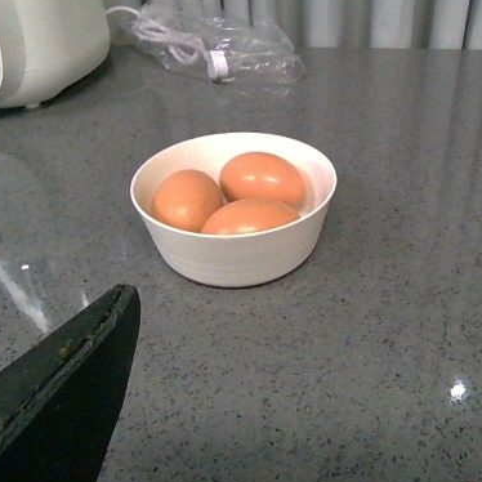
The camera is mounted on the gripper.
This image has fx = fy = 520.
How far does the egg at (246,215) extend at its longest? -> The longest measurement of the egg at (246,215) is around 4.8 cm.
